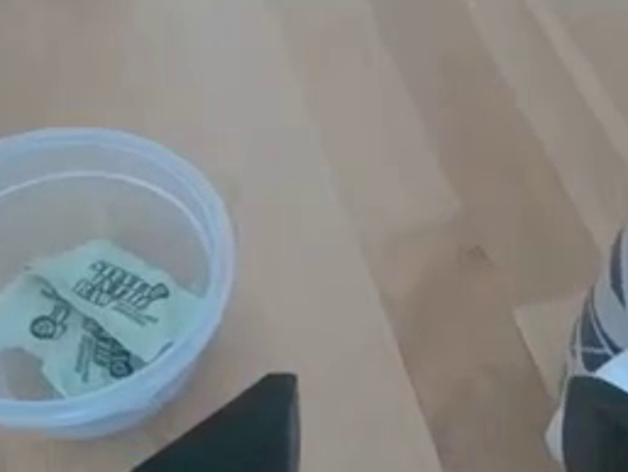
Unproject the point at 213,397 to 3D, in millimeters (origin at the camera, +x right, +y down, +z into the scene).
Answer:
(-35, 56, 274)

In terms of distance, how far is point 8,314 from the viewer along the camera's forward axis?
0.899 ft

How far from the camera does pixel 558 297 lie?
0.305 metres

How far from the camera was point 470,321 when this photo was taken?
297mm

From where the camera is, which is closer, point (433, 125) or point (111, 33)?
point (433, 125)

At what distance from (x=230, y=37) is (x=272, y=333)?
0.534 feet

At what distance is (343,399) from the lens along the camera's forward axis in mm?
275

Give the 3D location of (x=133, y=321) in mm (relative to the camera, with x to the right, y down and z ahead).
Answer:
(-60, 29, 268)

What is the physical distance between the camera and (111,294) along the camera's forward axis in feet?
0.901

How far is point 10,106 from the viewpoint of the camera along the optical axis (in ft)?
1.154

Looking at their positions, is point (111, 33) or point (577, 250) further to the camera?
point (111, 33)

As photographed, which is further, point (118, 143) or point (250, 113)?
point (250, 113)

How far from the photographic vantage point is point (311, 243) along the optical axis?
31.5cm

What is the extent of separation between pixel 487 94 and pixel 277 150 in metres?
0.105

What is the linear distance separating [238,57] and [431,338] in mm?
168

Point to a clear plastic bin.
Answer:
[54, 306]

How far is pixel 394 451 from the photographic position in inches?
10.41

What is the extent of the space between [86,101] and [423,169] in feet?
0.493
